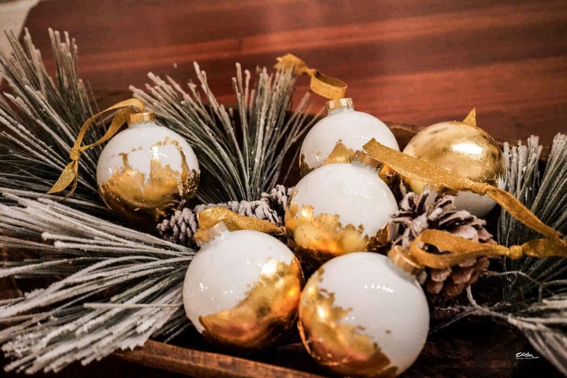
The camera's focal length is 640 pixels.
The straight-line distance between the glass ball ornament seen at (x=242, y=289) and the pinecone seen at (x=246, y=208) is 85 mm.
The straight-line distance between the gold ribbon loop seen at (x=454, y=184) and the gold ribbon bow seen at (x=79, y=148) is 245 mm.
The straight-line distance between the spot at pixel (x=392, y=270) and the gold ornament seen at (x=142, y=182) is 173 mm.
The straight-line distance between the spot at pixel (x=342, y=143) and the spot at pixel (x=209, y=260) is 124 mm.
From the viewpoint of this photo, the gold ribbon loop seen at (x=454, y=184) is 364 mm away.
